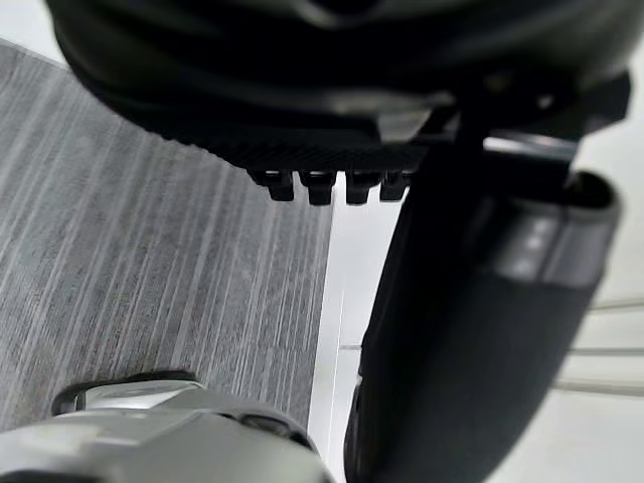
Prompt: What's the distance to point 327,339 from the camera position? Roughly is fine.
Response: 0.68 meters

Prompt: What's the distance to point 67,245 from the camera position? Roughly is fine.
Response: 0.51 meters

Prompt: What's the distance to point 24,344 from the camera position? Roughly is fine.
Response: 0.46 meters

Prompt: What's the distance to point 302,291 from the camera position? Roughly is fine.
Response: 0.72 meters

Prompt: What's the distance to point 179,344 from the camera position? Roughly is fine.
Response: 0.56 meters

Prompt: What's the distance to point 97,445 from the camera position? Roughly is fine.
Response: 0.24 meters

